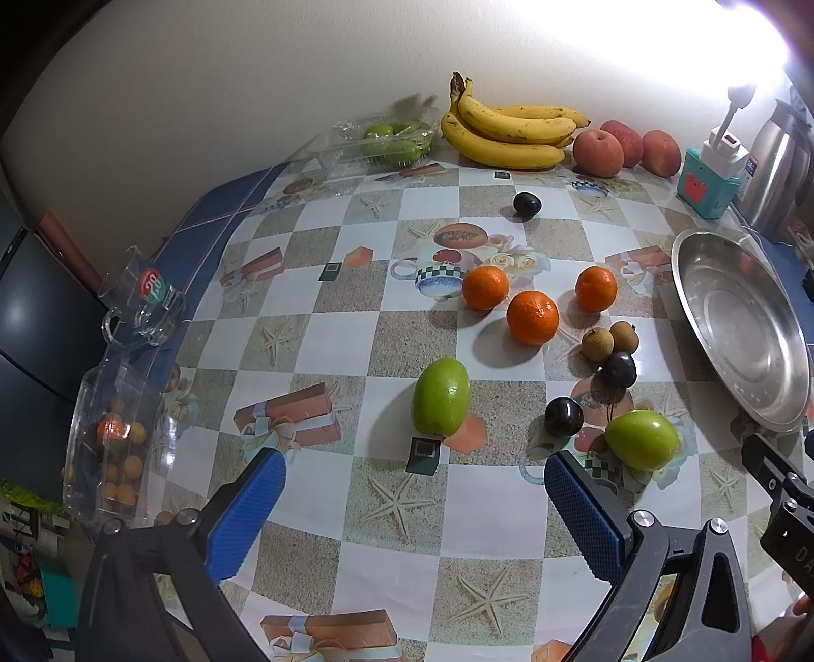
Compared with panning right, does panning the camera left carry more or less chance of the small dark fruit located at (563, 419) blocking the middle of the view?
Less

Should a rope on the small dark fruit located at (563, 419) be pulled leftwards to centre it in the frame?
Yes

